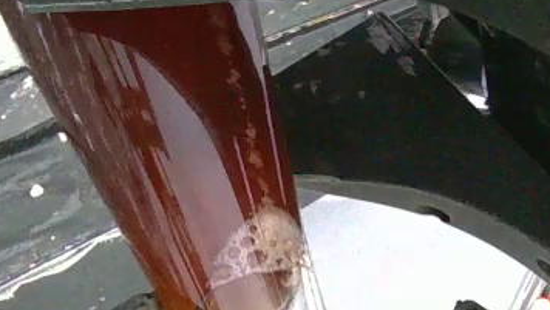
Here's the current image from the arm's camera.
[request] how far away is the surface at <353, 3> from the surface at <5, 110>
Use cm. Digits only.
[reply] 23.7
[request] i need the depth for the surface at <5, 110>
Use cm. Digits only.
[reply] 32.6
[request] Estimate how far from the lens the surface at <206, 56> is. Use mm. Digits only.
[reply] 147
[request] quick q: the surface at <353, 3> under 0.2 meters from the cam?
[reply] no
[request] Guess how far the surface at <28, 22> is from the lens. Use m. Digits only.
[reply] 0.155
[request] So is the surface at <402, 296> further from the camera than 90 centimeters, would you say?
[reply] no
